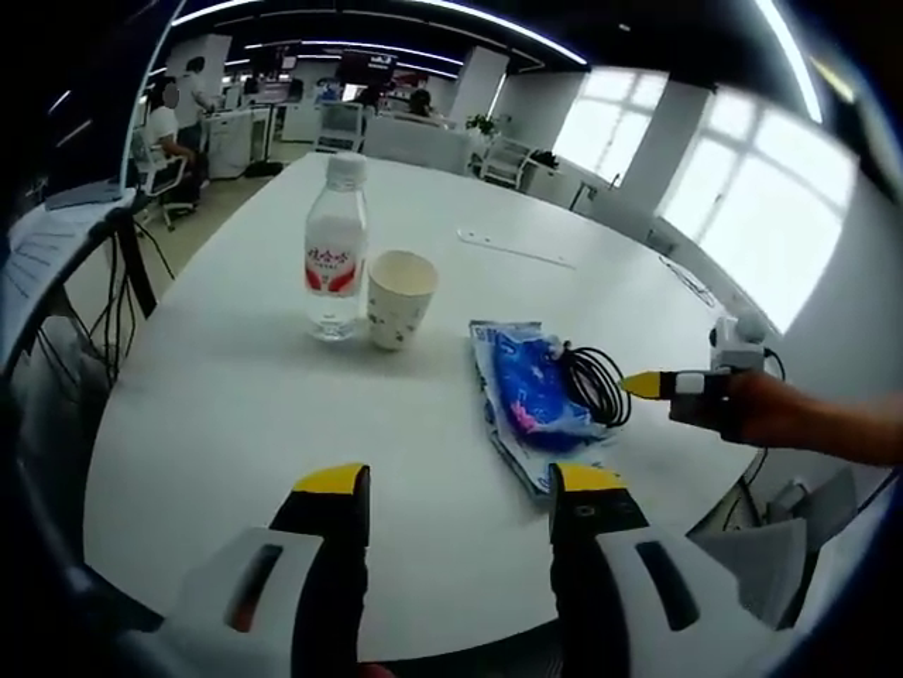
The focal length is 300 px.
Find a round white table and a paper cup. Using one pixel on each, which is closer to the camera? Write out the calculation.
Round white table: at (212, 410), depth ≈ 18.1 cm
Paper cup: at (400, 298), depth ≈ 24.3 cm
Depths: 18.1 < 24.3
Closer to the camera: round white table
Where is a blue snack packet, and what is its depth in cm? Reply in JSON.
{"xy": [526, 399], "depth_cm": 27.5}
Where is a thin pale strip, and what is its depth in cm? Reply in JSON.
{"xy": [515, 247], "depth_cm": 60.5}
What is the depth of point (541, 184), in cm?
304.6
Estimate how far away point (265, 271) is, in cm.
31.8
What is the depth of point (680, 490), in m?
0.264
